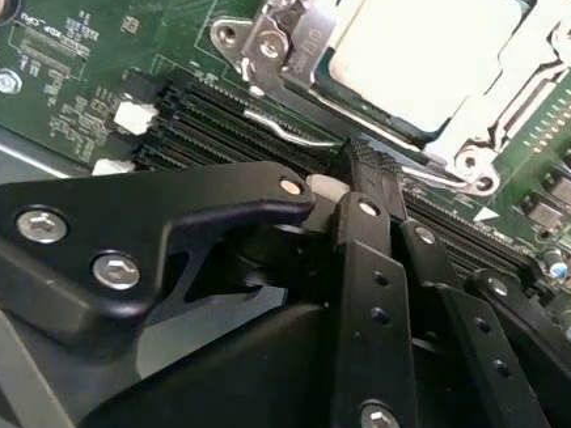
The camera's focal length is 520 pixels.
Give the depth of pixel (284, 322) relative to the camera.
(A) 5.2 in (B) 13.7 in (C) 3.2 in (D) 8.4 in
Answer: C
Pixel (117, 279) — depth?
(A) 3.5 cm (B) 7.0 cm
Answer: B
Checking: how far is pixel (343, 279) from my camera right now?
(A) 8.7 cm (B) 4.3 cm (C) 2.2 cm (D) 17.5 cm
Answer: A
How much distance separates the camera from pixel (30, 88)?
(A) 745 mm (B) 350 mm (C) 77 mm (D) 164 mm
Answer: D
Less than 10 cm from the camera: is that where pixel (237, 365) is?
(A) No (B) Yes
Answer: B
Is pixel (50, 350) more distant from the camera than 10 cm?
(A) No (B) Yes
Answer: A
